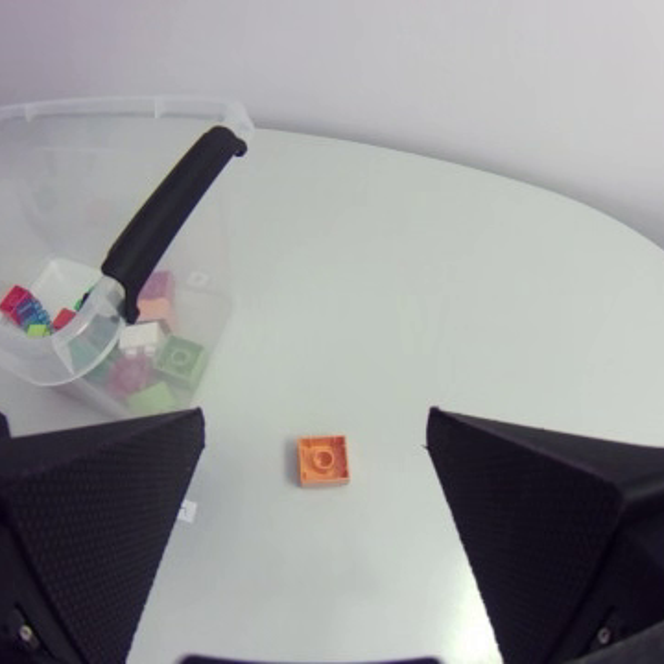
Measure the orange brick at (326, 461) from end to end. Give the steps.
Physical size ≈ 3.4 cm
Edges: (297, 461), (347, 461)
Size in pixels = 347 - 297 = 50 px
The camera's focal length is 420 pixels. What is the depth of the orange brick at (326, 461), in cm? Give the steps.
Distance = focal length · physical size / size in pixels = 420 · 3.4 / 50 = 28.6 cm
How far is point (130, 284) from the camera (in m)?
0.148
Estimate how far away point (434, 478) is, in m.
0.274
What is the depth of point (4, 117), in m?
0.263
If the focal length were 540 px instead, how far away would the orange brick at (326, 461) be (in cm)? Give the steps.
Distance = focal length · physical size / size in pixels = 540 · 3.4 / 50 = 36.7 cm
